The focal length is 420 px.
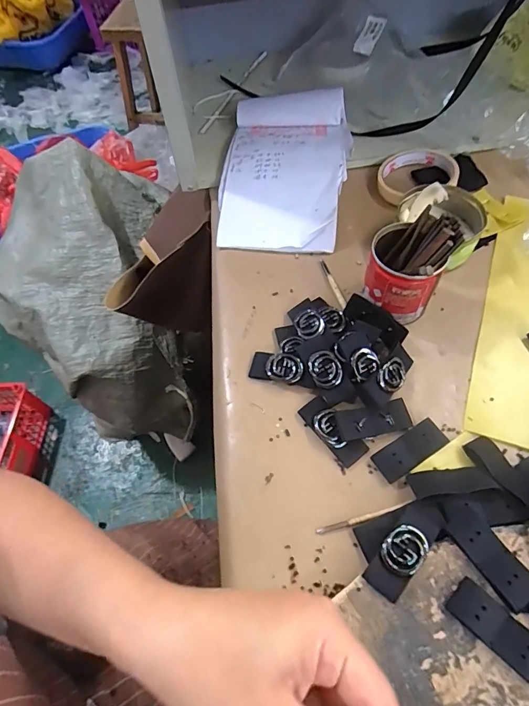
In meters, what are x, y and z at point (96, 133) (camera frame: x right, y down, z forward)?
(-0.664, -0.869, 1.647)

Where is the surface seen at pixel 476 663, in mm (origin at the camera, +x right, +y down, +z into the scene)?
(130, 190, 255)

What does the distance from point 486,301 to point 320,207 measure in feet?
0.667

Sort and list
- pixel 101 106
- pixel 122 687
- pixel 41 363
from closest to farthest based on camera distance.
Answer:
pixel 122 687, pixel 41 363, pixel 101 106

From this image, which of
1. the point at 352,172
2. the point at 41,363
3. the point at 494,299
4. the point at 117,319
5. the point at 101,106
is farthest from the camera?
the point at 101,106

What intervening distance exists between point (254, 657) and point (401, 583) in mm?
142

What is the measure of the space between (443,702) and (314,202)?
44.5 centimetres

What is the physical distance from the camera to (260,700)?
164mm

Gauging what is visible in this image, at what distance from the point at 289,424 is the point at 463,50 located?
1.642 ft

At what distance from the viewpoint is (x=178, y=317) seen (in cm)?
72.3

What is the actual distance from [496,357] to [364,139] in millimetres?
333

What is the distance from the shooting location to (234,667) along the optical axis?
6.60 inches

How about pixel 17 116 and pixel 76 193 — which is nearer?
pixel 76 193

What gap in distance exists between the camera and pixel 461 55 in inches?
19.77

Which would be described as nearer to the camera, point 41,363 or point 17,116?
point 41,363

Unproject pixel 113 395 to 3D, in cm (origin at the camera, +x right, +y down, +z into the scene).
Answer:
(-30.3, 8.6, 83.5)

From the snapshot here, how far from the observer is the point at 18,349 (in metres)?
1.299

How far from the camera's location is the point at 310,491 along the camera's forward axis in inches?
12.74

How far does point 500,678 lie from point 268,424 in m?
0.219

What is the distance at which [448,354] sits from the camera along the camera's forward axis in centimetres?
38.2

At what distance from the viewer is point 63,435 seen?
115.0cm

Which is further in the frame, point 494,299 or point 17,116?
point 17,116

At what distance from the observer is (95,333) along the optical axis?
0.808 metres
